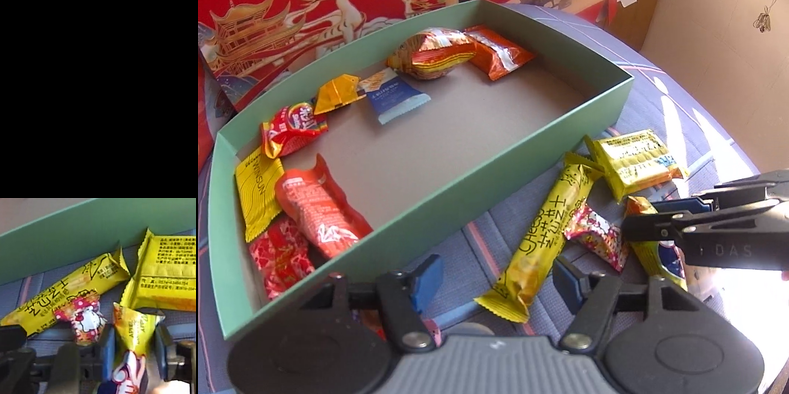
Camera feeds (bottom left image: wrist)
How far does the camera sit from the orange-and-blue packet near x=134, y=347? Around 13.1cm.
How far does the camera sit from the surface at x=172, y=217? Around 18.6cm.
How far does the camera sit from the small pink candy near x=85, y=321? Around 18.2cm.
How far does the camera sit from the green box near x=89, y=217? Around 18.5cm.
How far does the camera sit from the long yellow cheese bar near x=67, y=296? Around 19.7cm.
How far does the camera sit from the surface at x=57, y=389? Around 6.9cm.
